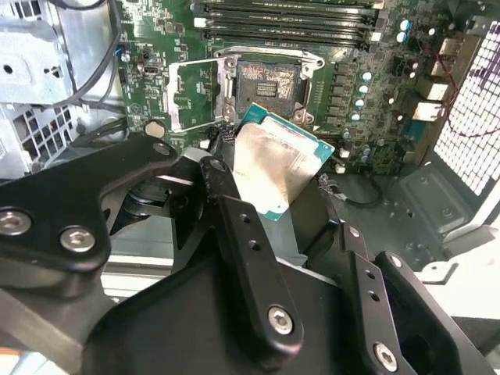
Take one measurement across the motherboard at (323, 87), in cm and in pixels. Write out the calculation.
Physical span ≈ 30.4 cm
Edges: (123, 87), (451, 87)
Span in pixels = 451 − 123 = 328 px
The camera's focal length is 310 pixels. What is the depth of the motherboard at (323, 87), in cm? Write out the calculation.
Distance = focal length × physical span / span in pixels = 310 × 30.4 / 328 = 28.7 cm
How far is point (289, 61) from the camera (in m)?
0.285
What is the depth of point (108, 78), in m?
0.313
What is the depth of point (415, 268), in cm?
23.9
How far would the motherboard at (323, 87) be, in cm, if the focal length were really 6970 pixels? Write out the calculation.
Distance = focal length × physical span / span in pixels = 6970 × 30.4 / 328 = 646.0 cm
